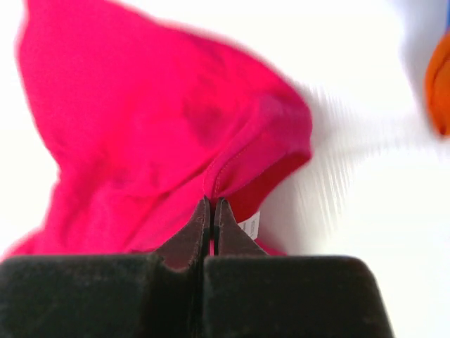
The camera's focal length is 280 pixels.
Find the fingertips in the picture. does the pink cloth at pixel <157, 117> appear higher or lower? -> higher
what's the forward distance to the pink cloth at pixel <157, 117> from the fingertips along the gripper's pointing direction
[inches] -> 4.1
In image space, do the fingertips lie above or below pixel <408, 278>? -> above
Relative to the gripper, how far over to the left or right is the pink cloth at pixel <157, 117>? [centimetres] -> left 5.2
